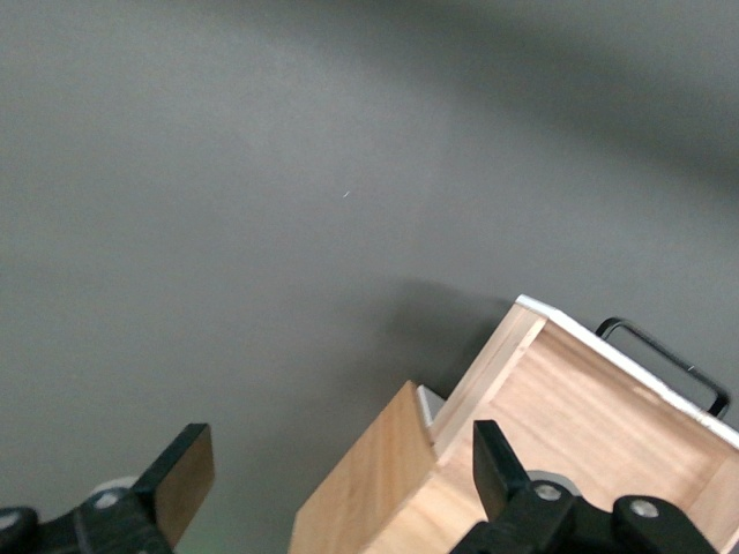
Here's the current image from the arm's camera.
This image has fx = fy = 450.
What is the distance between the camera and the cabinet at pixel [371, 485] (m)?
0.481 meters

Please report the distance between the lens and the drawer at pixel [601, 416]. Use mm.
486 millimeters

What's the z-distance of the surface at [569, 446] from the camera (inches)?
19.4 inches

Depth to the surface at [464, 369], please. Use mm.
595 millimeters

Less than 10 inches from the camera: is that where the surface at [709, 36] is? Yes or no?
no

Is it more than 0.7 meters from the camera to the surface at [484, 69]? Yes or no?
no

